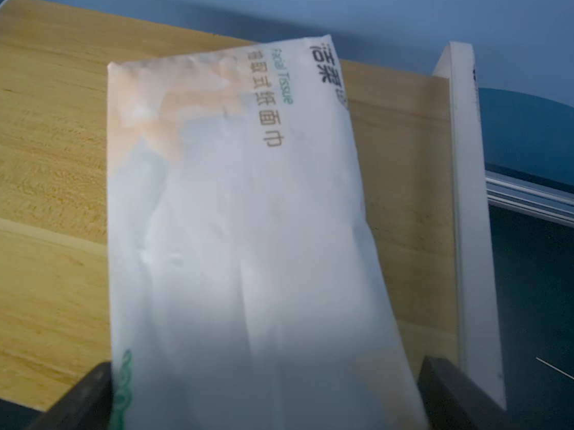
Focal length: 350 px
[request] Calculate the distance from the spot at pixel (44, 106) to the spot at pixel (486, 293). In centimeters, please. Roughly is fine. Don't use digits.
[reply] Twenty-two centimetres.
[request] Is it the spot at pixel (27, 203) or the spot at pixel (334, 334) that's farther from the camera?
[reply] The spot at pixel (27, 203).
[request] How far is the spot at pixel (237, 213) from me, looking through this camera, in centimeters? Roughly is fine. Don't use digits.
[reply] Ten centimetres.
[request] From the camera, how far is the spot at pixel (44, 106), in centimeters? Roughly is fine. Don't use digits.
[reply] Eighteen centimetres.
